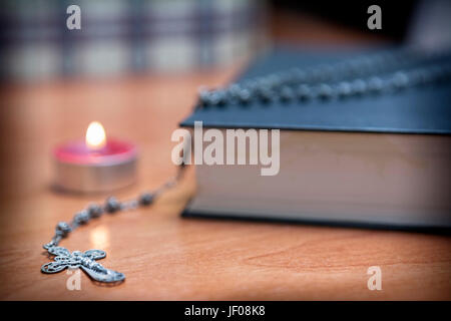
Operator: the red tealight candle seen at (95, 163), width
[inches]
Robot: approximately 1.5 inches
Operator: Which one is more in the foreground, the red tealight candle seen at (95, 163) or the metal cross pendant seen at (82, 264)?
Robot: the metal cross pendant
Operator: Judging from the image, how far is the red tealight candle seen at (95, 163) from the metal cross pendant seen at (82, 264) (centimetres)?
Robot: approximately 8.2 centimetres
